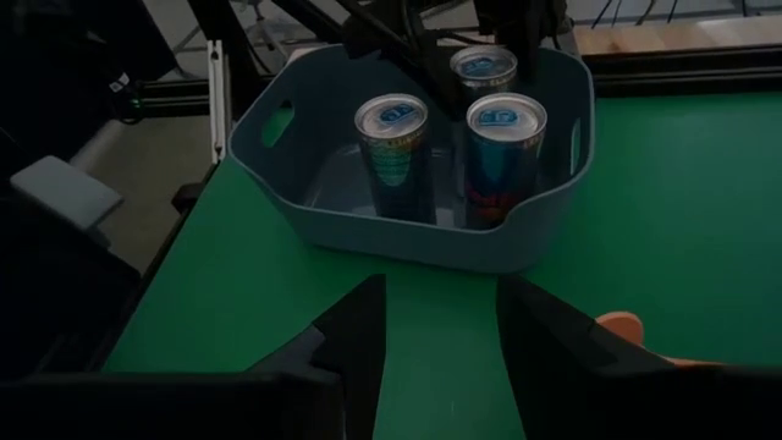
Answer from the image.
Distance between end-effector fingertips and the blue-grey plastic bin at pixel x=308, y=172? Reply in plain English. -> 33.9 cm, roughly.
